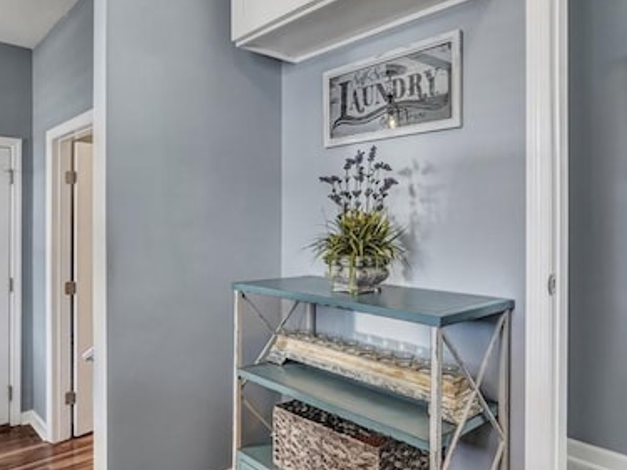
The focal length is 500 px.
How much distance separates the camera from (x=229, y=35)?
91.5 inches

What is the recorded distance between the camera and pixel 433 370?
4.50ft

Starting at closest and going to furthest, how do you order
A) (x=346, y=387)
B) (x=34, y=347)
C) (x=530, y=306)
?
(x=530, y=306)
(x=346, y=387)
(x=34, y=347)

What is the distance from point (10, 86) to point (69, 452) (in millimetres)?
2466

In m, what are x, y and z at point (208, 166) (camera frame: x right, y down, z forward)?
(-0.48, -0.32, 2.27)

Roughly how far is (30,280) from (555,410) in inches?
133

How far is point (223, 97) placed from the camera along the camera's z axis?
231 centimetres

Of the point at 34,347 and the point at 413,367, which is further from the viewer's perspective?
the point at 34,347

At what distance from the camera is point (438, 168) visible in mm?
1825

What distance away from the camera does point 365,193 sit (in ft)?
6.82

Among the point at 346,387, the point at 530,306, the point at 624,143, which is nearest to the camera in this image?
the point at 530,306

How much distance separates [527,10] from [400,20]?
0.51 m

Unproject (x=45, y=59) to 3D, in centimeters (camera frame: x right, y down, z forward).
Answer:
(-181, -119, 338)

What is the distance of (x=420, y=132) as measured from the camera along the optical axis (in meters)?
1.88

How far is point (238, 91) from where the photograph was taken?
92.9 inches

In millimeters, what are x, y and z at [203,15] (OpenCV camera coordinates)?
(-498, -997, 2236)

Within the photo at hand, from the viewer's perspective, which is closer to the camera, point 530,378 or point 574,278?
point 530,378

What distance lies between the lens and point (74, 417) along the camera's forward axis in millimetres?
3245

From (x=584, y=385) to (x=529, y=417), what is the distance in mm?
1208

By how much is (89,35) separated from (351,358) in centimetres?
233

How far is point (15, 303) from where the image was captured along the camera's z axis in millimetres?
3500

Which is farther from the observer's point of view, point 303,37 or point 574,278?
point 574,278

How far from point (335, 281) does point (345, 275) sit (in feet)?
0.19
